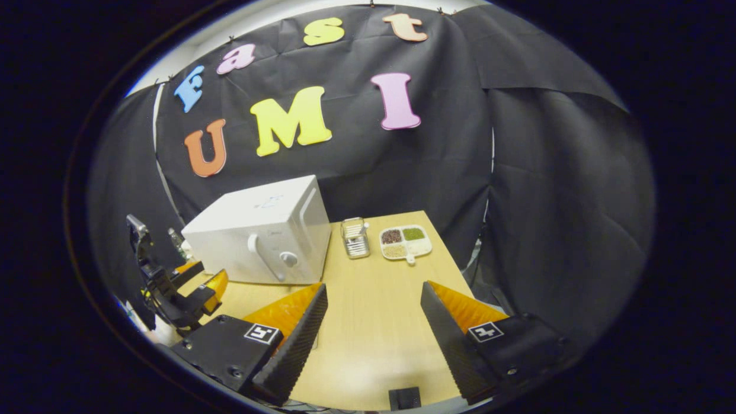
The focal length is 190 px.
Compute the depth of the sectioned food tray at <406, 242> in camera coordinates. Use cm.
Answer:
The camera is 58.8 centimetres from the sectioned food tray at <406, 242>.
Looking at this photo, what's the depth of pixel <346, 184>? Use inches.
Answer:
32.3 inches or so.
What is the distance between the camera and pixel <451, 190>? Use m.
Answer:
I'd say 0.853 metres.
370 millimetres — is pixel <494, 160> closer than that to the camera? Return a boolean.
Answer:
false
